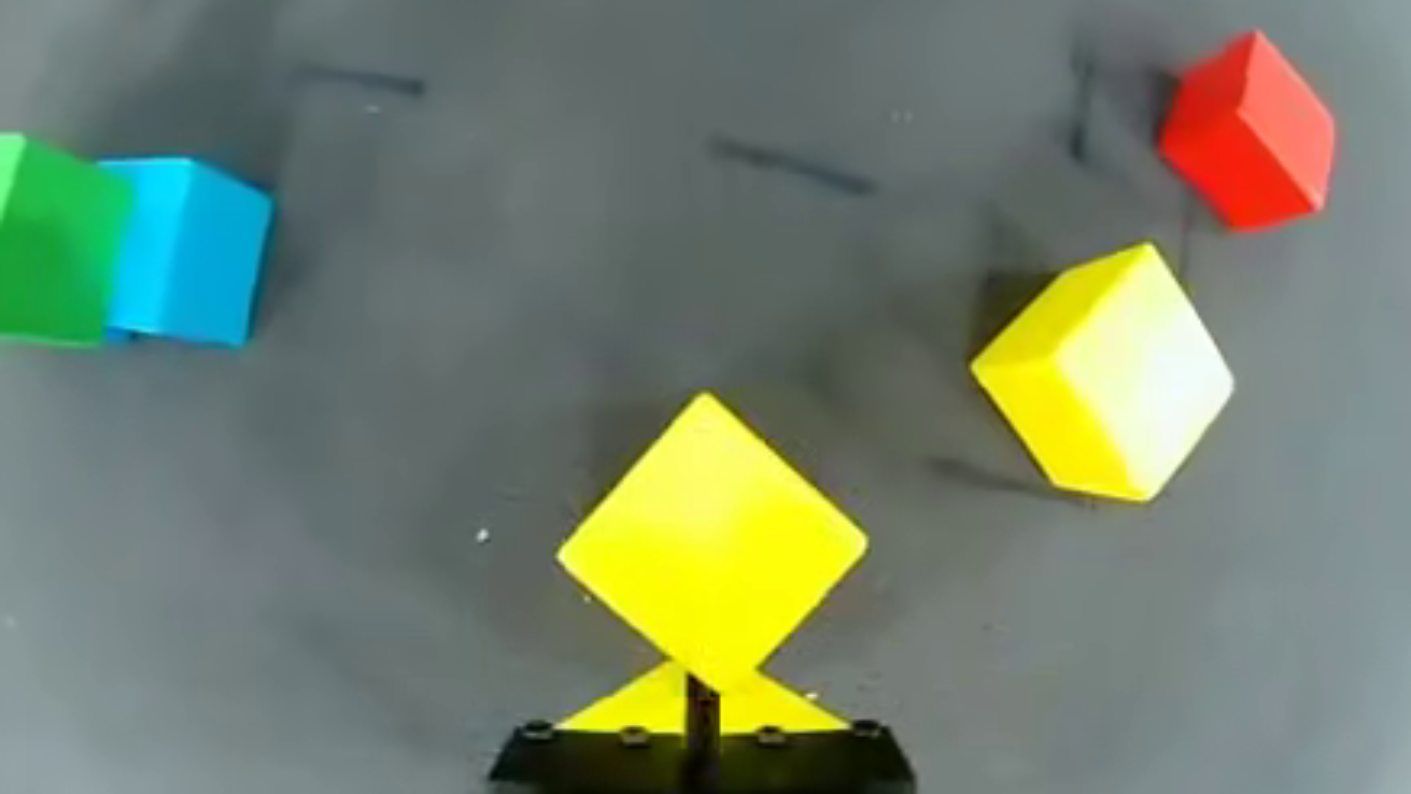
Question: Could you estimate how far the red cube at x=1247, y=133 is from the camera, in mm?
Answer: Roughly 97mm from the viewpoint.

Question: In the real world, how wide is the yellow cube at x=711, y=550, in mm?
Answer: 29mm, roughly.

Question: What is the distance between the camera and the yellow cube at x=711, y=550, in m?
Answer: Its depth is about 0.084m.

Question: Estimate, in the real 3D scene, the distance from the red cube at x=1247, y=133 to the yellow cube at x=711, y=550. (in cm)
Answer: Roughly 12.8cm.

